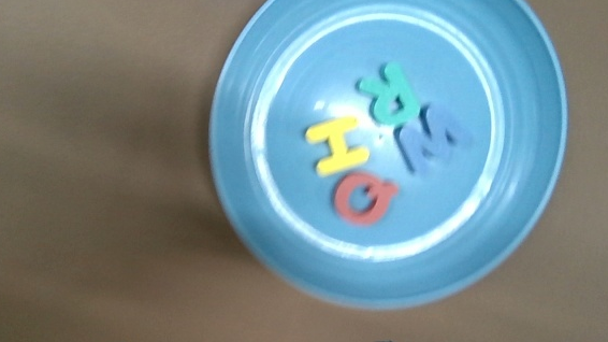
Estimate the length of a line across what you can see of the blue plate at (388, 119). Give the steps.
Actual size ≈ 19.3 cm
Edge pixels: (211, 126), (565, 126)
Size in pixels = 565 − 211 = 354 px
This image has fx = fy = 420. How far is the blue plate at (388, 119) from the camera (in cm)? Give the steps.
Depth = focal length × actual size ÷ size in pixels = 420 × 19.3 ÷ 354 = 22.9 cm
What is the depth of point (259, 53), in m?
0.226
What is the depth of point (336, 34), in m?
0.233
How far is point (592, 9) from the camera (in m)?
0.237
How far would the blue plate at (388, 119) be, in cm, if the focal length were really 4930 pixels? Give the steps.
Depth = focal length × actual size ÷ size in pixels = 4930 × 19.3 ÷ 354 = 268.8 cm
